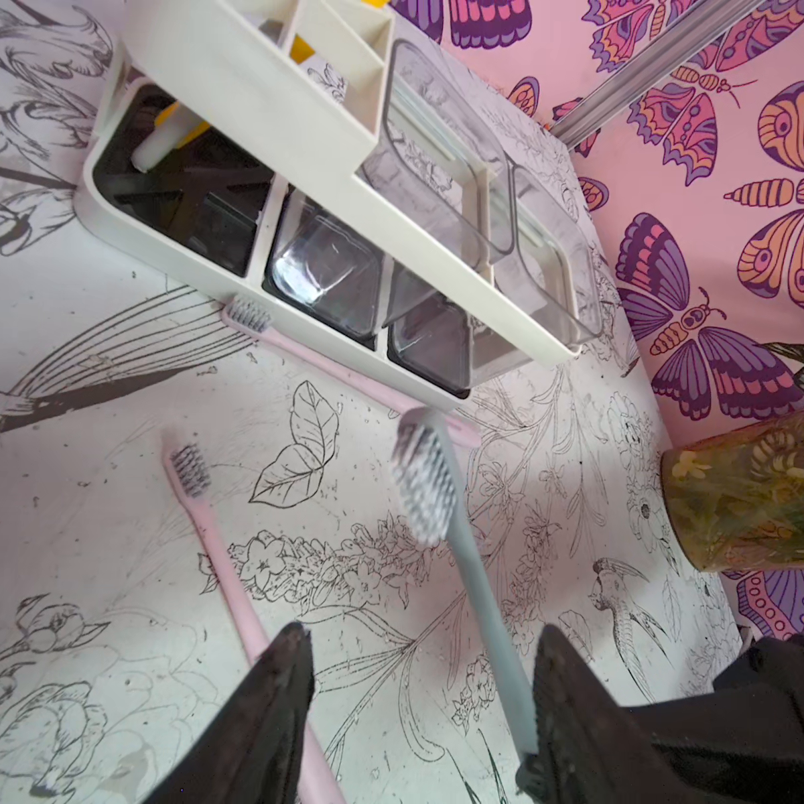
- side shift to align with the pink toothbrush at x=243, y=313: 8.5 centimetres left
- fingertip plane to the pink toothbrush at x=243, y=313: 14.2 centimetres
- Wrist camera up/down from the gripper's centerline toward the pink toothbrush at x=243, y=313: up
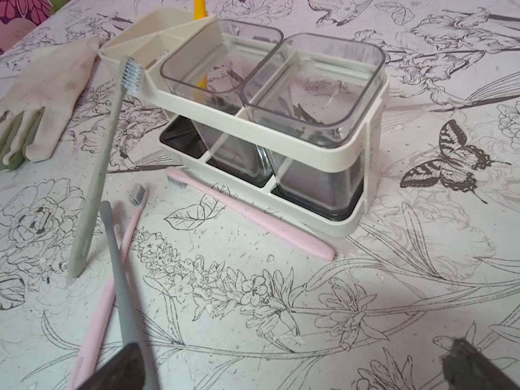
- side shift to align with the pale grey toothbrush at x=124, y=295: 14.0 centimetres left
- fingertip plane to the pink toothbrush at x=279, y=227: 15.1 centimetres
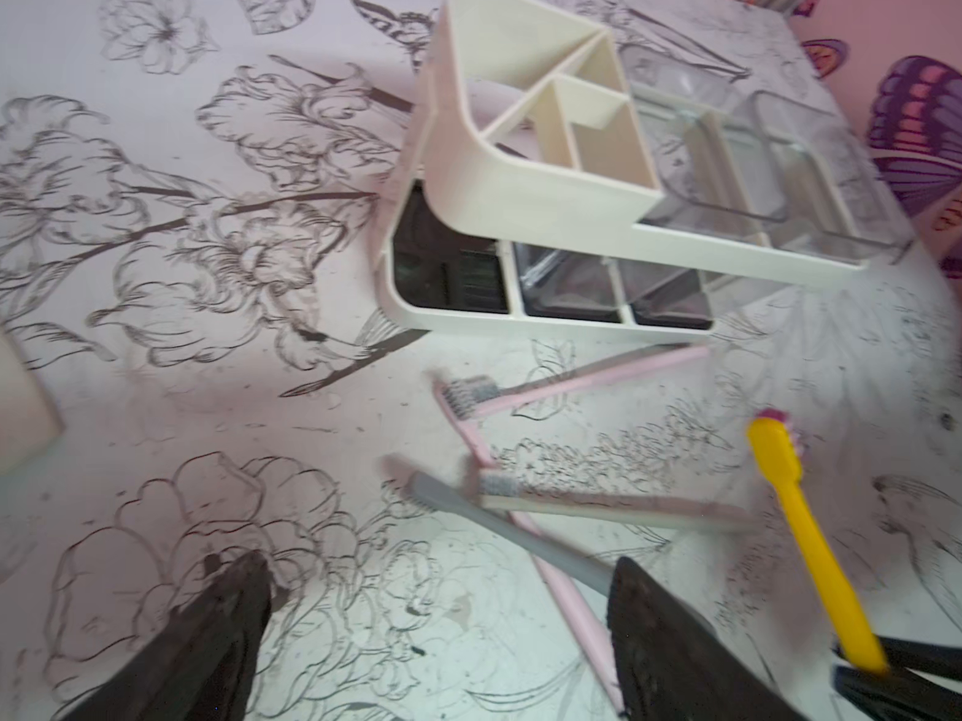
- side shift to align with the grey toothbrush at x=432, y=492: 0.4 centimetres left
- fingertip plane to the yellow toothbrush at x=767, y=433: 6.7 centimetres
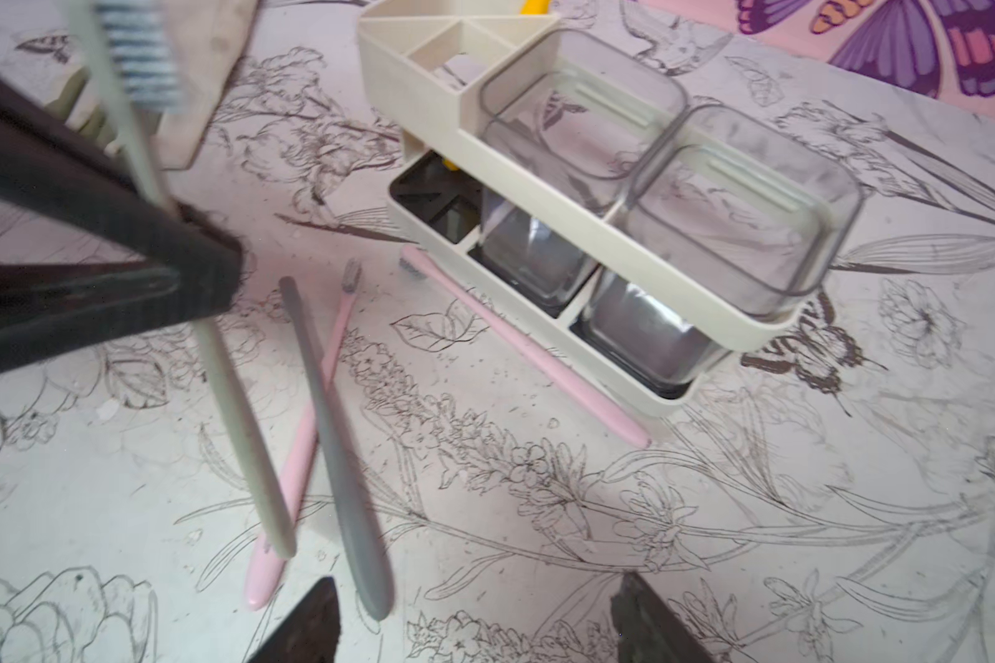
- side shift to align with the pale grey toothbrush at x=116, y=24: 7.2 centimetres left
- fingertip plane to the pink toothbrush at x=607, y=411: 13.7 centimetres
